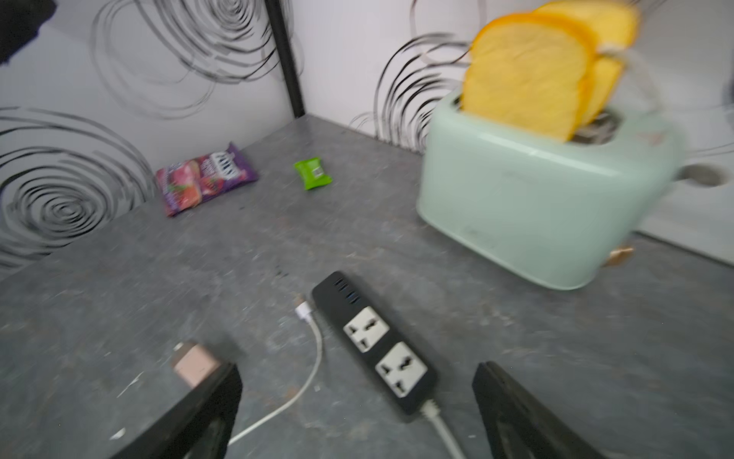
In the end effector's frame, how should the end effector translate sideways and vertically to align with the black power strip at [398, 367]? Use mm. 36 mm to the right, 130 mm down
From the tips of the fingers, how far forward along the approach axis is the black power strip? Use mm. Approximately 100 mm
